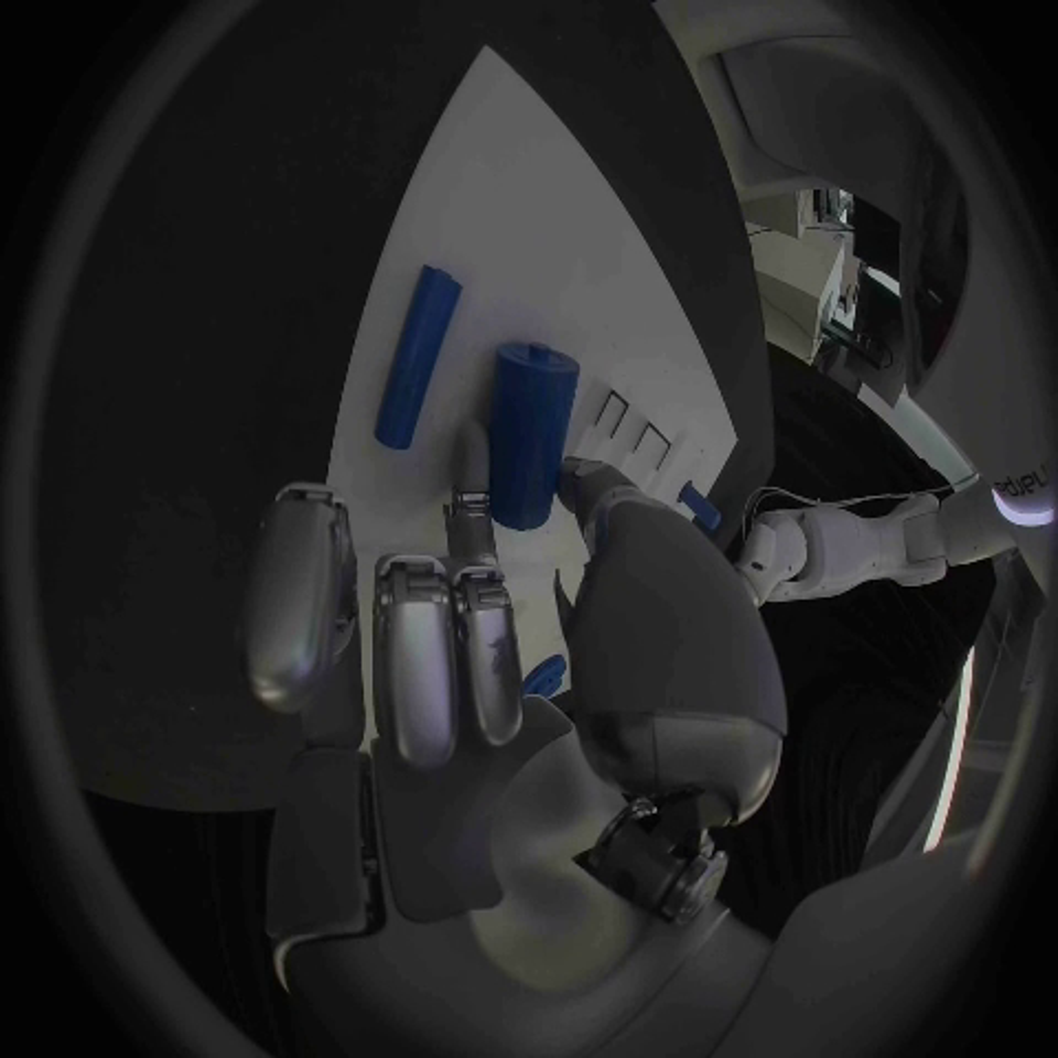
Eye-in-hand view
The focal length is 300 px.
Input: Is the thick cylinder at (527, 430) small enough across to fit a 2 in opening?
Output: Yep
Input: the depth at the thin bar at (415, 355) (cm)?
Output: 8.4 cm
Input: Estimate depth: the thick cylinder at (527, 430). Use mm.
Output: 107 mm
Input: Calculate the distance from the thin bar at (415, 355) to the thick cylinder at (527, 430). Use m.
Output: 0.045 m
